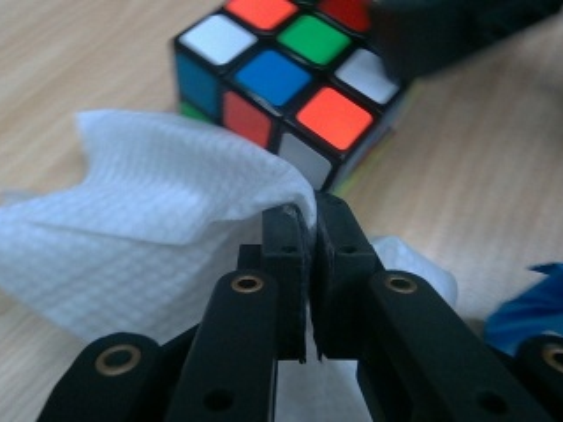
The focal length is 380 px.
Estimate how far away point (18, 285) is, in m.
0.118
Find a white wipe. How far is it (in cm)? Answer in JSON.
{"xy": [131, 218], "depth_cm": 12.4}
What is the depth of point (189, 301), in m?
0.115
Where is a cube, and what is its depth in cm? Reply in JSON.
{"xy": [289, 80], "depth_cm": 9.7}
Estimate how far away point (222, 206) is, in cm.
11.1
